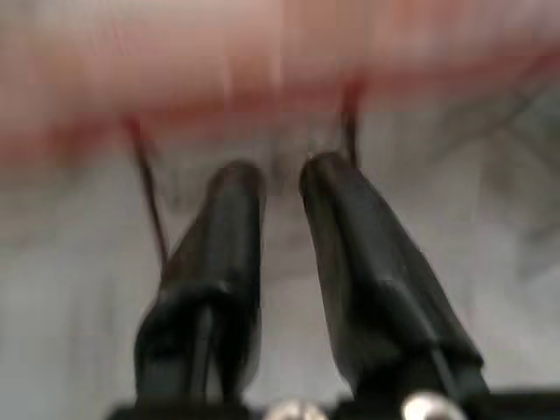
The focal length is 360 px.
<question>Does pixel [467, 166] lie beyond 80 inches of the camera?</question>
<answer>No.</answer>
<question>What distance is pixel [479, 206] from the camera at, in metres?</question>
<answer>The camera is 0.855 metres from pixel [479, 206].</answer>
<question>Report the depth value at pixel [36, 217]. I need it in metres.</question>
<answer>Somewhere near 0.824 metres.</answer>
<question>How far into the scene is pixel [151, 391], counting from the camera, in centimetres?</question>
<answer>That's 7.2 centimetres.</answer>
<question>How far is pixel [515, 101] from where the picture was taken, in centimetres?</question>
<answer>Pixel [515, 101] sits about 86.5 centimetres away.</answer>
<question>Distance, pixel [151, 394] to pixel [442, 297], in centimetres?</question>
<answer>7.3 centimetres</answer>
